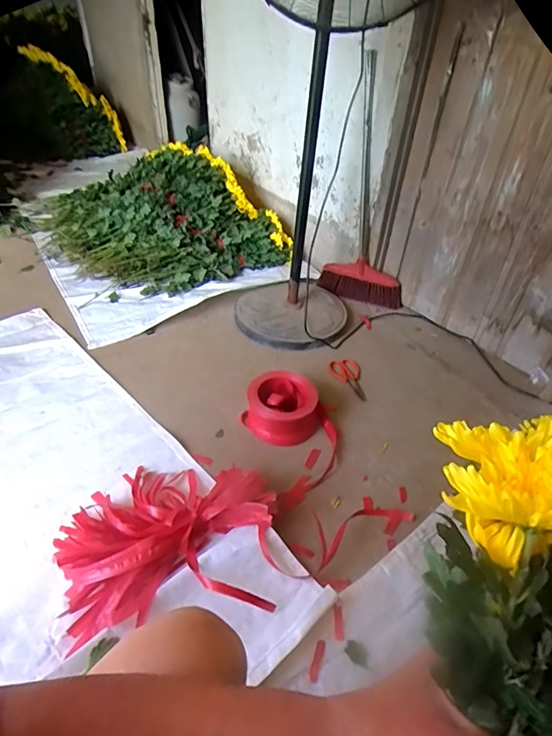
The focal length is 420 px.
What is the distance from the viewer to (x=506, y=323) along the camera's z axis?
1.47 meters

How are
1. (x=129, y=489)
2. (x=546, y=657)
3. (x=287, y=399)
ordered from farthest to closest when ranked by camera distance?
(x=287, y=399) > (x=129, y=489) > (x=546, y=657)

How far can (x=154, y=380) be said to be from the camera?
1.37 metres

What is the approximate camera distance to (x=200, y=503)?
93.5 cm

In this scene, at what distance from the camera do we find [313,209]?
1.70m

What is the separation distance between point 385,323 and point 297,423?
0.70 metres

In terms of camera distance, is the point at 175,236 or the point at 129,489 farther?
the point at 175,236

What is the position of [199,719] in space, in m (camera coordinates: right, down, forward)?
(-0.049, 0.224, 0.272)

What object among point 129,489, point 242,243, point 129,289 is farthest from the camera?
point 242,243

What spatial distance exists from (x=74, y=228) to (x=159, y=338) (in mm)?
705

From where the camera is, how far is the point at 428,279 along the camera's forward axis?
1.64 meters

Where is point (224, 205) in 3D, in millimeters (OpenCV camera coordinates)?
(-226, -709, 1854)

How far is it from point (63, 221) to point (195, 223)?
62.6 centimetres

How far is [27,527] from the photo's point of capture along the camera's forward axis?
958 mm

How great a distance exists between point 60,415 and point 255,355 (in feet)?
2.02

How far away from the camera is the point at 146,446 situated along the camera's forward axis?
1.10 metres

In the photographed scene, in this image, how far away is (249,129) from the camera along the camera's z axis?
2.04 metres

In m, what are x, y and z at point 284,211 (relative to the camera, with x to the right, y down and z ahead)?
(0.039, -0.729, 1.974)

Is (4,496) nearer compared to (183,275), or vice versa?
(4,496)

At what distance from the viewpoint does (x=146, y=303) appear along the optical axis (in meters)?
1.61

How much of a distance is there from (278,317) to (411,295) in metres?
0.60

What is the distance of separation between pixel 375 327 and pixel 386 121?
0.69 metres

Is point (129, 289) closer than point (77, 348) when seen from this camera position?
No
